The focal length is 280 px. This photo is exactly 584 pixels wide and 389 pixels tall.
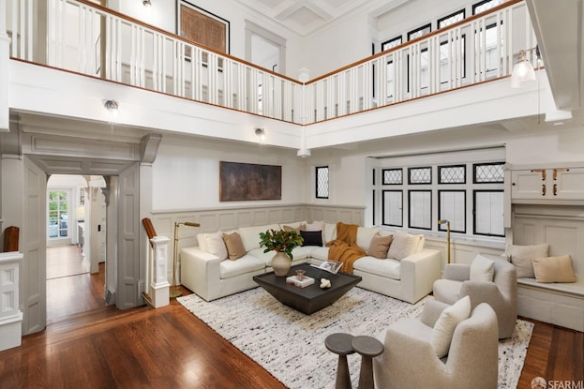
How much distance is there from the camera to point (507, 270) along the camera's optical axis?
9.35 ft

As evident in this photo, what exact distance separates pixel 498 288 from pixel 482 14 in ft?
9.94

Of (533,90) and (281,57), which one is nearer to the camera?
(533,90)

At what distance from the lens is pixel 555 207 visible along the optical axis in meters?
3.58

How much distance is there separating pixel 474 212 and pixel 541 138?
142cm

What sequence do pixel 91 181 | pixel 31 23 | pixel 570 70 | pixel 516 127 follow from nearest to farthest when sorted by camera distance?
pixel 570 70 → pixel 31 23 → pixel 516 127 → pixel 91 181

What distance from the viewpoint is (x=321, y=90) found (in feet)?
16.5

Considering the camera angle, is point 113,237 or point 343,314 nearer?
point 343,314

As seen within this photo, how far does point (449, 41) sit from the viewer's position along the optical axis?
3.48m

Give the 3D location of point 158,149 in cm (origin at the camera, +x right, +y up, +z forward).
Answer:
(-214, 73, 456)

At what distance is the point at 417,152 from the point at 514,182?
163cm

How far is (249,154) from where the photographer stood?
5.74 metres

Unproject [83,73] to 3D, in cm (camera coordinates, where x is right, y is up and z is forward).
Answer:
(-224, 130, 304)

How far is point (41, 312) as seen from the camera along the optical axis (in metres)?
3.72

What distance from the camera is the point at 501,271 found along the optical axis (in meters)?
2.90

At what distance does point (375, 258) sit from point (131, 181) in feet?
13.2

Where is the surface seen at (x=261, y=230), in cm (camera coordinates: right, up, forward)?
(-58, -67, 532)

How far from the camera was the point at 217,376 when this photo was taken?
2433mm

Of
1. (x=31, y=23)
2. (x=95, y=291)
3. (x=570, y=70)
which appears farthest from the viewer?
(x=95, y=291)

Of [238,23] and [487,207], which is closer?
[487,207]

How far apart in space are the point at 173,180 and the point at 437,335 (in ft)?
14.0

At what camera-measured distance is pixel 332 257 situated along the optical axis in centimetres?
480

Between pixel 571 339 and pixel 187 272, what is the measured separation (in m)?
4.83
